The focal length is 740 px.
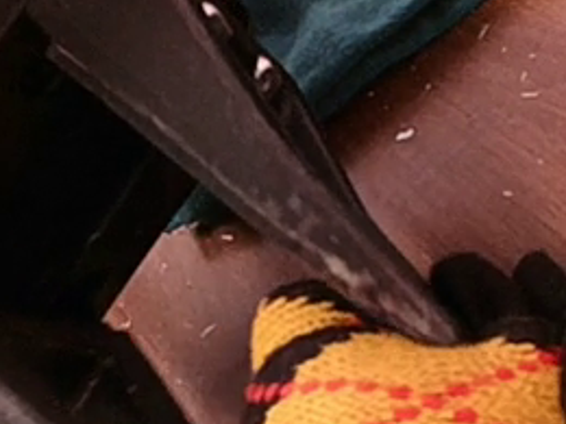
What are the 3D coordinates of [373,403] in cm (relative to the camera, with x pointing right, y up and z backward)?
(1.0, -2.2, -8.4)

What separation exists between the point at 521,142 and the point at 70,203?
3.64 inches

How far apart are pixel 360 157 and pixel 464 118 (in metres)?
0.030

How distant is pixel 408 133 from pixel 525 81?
32 millimetres

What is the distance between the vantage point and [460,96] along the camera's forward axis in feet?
0.569

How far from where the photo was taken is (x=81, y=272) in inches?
5.72

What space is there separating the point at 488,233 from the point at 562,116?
0.031 metres

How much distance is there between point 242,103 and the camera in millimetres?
98

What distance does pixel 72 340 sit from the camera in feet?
0.464

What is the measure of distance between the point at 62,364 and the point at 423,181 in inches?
3.47

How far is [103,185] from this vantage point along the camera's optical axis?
13.7 centimetres

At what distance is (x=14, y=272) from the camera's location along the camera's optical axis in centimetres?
13.1

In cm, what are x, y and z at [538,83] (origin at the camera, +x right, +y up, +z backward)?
(5.6, 3.0, -15.8)

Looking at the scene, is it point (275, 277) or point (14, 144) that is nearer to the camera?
point (14, 144)

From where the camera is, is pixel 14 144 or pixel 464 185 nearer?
pixel 14 144

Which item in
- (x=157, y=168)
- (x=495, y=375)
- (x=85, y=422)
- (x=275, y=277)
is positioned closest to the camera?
(x=495, y=375)

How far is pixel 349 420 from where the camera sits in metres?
0.083

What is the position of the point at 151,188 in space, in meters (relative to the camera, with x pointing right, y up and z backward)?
(-0.026, 0.005, -0.147)

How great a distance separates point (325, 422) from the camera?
0.085 m

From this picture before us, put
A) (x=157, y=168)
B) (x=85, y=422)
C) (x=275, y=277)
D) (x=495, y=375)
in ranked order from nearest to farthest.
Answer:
1. (x=495, y=375)
2. (x=85, y=422)
3. (x=157, y=168)
4. (x=275, y=277)

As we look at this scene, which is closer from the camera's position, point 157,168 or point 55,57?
point 55,57

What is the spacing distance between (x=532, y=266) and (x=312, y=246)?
0.171 feet

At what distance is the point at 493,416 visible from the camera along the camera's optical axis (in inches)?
3.16
